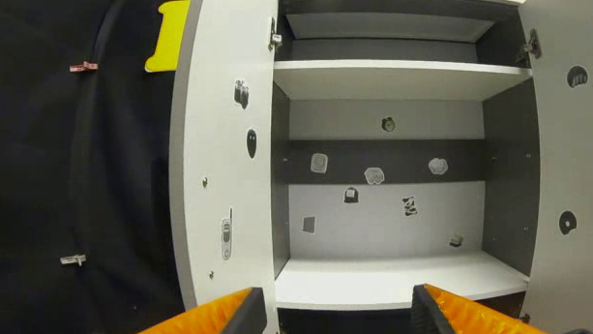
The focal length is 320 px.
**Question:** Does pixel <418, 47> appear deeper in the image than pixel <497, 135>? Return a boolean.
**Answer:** True

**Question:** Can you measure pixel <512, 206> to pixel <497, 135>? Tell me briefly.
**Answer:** Around 7.5 inches.

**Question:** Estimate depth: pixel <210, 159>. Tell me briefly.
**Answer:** That's 11.2 inches.

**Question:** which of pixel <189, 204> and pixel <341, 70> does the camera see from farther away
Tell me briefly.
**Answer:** Pixel <341, 70> is farther.

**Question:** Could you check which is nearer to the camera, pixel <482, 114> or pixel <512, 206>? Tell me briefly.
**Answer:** Pixel <512, 206> is nearer.

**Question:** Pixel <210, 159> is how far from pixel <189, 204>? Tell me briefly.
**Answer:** approx 2.4 inches

